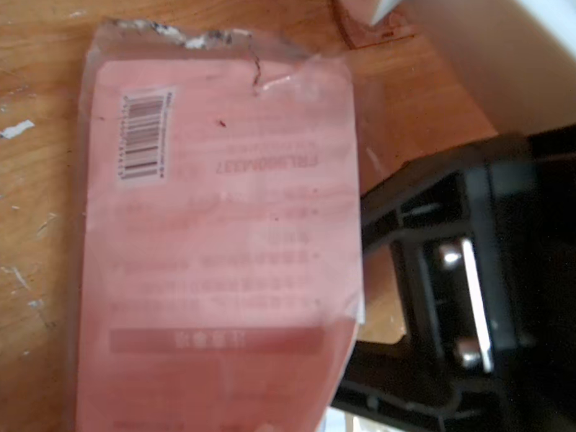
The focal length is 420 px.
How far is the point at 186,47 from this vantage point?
0.143 metres

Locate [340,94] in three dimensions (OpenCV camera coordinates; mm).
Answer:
(15, -33, 129)

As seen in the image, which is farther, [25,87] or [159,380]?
[25,87]

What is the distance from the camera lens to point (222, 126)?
129 millimetres

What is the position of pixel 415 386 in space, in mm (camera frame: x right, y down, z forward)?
(35, 44, 116)

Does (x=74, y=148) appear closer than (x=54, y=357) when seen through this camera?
No

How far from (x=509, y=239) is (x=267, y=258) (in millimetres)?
61

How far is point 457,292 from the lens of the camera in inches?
4.49

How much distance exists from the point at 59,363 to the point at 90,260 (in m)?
0.030

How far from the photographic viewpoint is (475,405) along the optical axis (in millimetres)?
114

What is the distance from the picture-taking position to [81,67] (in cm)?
14.9

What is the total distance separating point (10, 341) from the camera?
0.362 ft

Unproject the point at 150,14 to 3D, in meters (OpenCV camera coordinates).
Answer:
(-0.058, -0.077, 0.173)

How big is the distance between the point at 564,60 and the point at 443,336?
0.219 ft

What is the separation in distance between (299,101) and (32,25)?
0.330 ft

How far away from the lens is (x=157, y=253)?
0.394ft

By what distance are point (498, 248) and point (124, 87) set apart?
0.120 meters

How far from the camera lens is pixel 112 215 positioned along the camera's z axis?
0.125m

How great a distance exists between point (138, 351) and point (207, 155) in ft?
0.189

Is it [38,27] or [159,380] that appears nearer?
[159,380]

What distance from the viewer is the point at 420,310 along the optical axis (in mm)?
117
